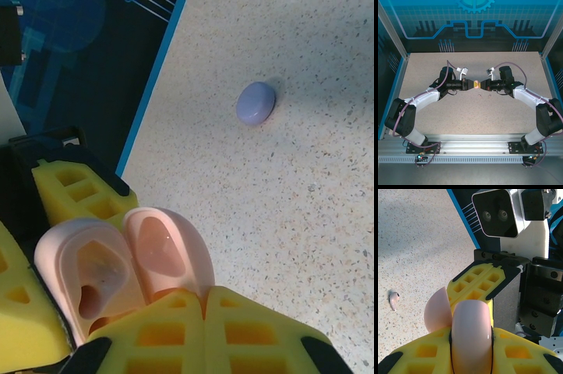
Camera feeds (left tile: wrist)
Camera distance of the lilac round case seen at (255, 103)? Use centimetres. The lilac round case seen at (255, 103) lies at roughly 32.7 centimetres from the camera.
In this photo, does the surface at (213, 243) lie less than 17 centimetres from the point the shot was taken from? no
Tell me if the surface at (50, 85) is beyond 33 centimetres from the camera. yes
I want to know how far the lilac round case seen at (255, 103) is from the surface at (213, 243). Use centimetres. Measured in 3D, the distance from the lilac round case seen at (255, 103) to the surface at (213, 243) is 16.8 centimetres.
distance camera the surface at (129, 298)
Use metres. The range from the camera to the surface at (129, 298) is 0.089 metres.
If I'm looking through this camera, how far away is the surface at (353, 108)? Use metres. From where the picture was taken, the surface at (353, 108) is about 0.252 metres away.
